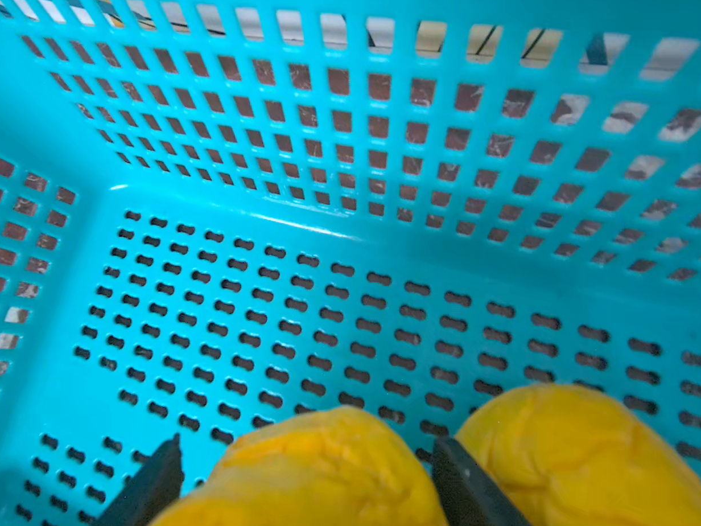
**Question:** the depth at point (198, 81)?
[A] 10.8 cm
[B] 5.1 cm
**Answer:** A

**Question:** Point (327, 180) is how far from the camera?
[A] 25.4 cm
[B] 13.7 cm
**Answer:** B

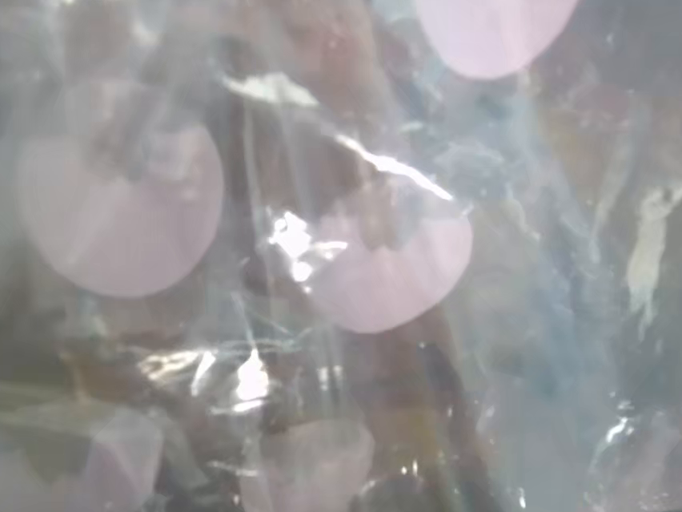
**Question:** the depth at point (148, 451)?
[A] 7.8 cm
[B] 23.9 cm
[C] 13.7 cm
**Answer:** A

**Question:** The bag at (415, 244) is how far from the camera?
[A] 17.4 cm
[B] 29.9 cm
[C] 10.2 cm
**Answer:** C

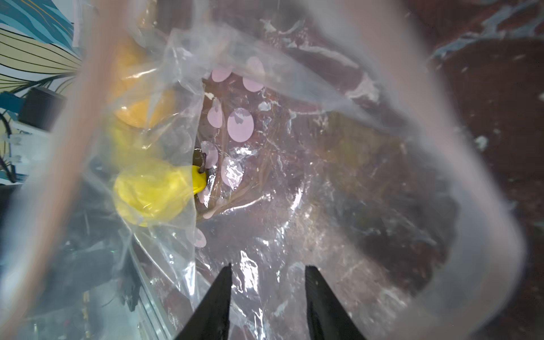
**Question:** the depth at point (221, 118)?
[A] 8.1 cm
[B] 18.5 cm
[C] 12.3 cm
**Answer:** B

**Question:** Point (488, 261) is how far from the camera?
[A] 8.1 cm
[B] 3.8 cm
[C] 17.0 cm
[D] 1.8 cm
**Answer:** A

